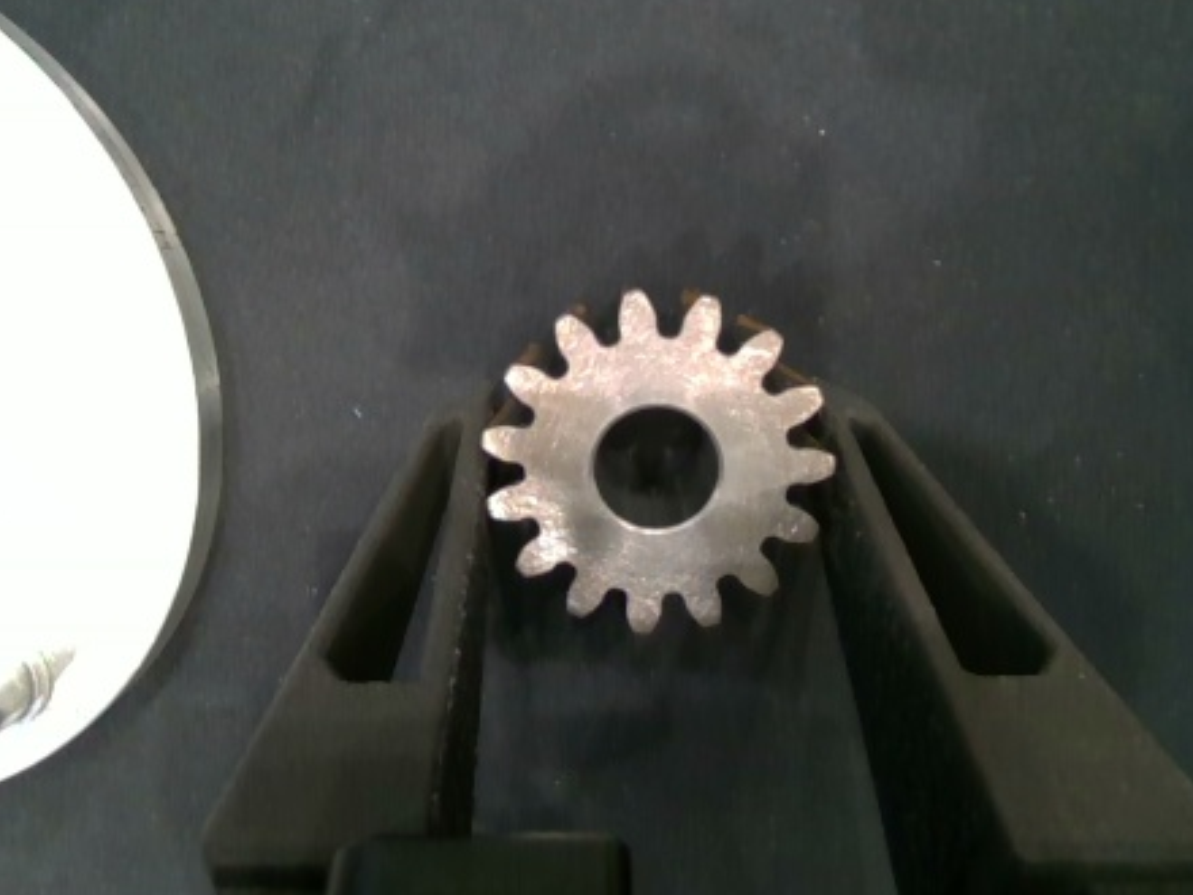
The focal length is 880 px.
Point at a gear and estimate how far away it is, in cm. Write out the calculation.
Location: (652, 372)
Edges: (645, 295), (670, 595)
Apparent span = sqrt((670 - 645)^2 + (595 - 295)^2) = 301 px
Real span: about 3.7 cm
Distance from the camera = focal length * real span / apparent span = 880 * 3.7 / 301 = 10.8 cm
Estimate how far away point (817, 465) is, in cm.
10.7
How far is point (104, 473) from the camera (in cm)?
13.1
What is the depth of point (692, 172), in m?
0.12
